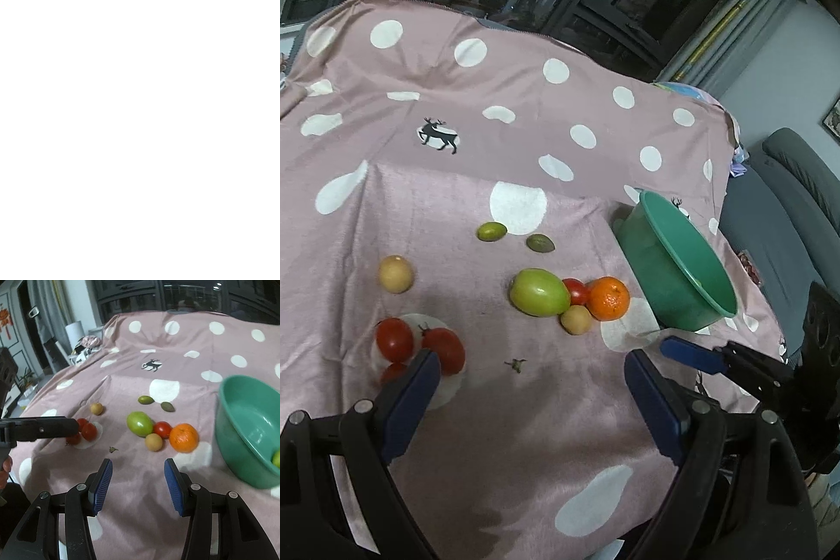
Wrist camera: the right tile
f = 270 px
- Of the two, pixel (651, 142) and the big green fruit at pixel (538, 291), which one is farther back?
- pixel (651, 142)
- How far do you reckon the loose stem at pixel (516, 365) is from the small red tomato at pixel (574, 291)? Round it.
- 3 in
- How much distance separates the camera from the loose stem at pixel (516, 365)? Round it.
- 8 in
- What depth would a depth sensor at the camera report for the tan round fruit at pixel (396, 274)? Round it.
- 6 in
